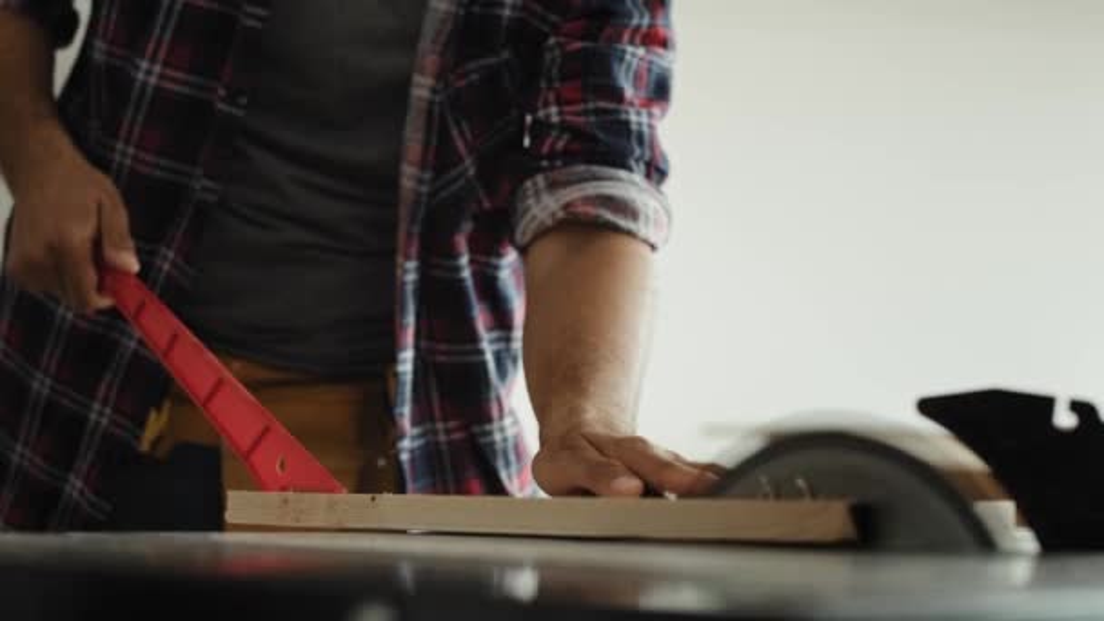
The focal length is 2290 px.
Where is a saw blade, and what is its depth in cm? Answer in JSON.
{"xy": [870, 483], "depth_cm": 145.8}
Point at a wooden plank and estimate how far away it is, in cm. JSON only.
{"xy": [554, 514], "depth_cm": 166.4}
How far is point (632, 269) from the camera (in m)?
2.338
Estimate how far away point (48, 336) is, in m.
2.457
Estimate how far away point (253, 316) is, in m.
2.434
